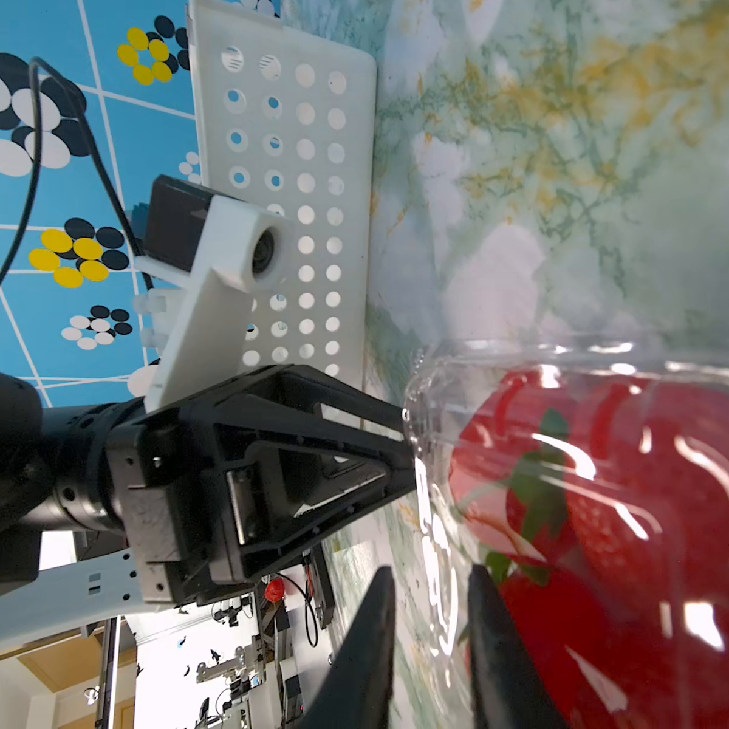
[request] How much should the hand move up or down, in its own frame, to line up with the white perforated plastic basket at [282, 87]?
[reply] 4.2 inches up.
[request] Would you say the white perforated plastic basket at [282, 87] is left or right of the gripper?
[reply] Left.
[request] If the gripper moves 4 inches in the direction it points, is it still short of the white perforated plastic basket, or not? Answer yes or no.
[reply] Yes.
